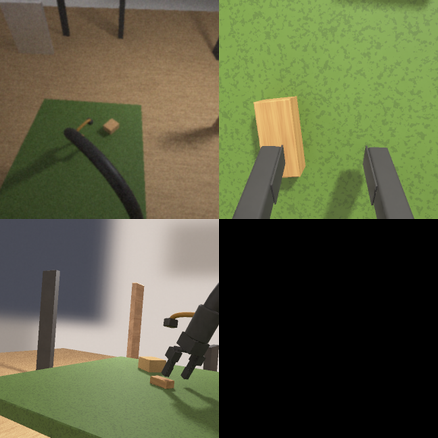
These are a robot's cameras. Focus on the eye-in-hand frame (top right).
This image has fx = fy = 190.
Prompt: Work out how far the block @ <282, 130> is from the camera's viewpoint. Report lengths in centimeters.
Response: around 14.1 centimeters

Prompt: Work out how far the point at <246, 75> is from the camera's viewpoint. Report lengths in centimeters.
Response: around 15.8 centimeters

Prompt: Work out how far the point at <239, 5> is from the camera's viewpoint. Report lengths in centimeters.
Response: around 14.9 centimeters

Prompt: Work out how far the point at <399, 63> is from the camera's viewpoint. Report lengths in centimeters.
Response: around 14.3 centimeters

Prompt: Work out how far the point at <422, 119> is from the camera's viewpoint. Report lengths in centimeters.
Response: around 14.8 centimeters

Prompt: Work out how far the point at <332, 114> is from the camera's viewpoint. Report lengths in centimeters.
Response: around 15.5 centimeters

